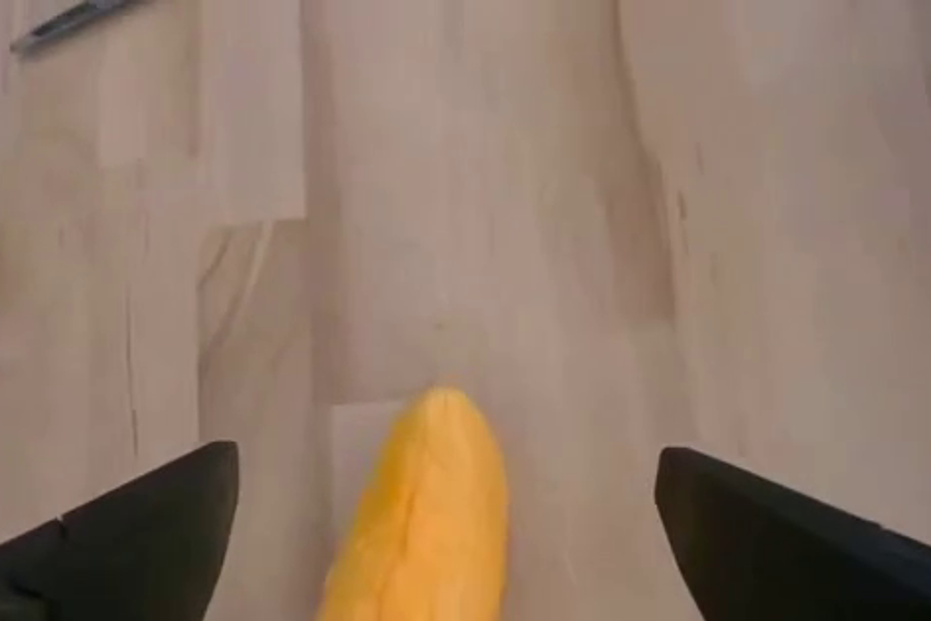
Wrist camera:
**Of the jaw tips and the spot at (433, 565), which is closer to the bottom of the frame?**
the spot at (433, 565)

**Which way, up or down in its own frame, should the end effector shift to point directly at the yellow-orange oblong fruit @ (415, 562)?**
down

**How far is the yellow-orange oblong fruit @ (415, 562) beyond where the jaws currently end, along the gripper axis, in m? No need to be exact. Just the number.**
0.05

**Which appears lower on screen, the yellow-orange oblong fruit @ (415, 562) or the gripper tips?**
the yellow-orange oblong fruit @ (415, 562)

